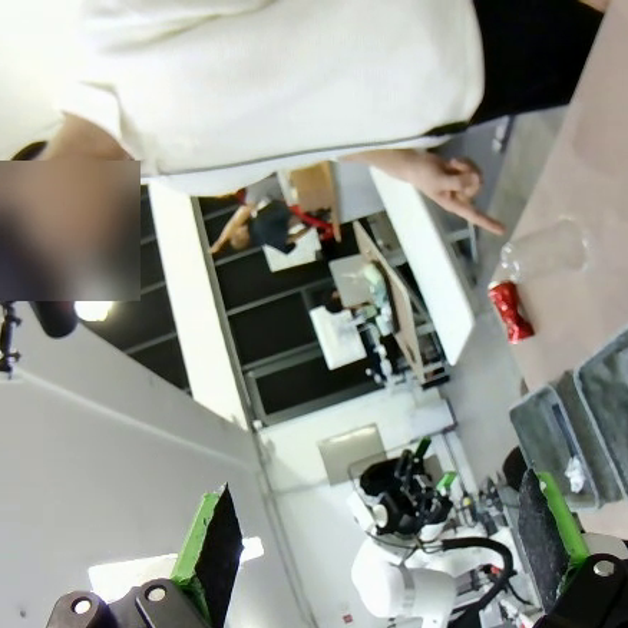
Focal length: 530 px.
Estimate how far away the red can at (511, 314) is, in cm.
102.6
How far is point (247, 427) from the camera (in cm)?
522.3
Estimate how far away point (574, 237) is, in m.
0.710
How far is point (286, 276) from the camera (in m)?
5.618
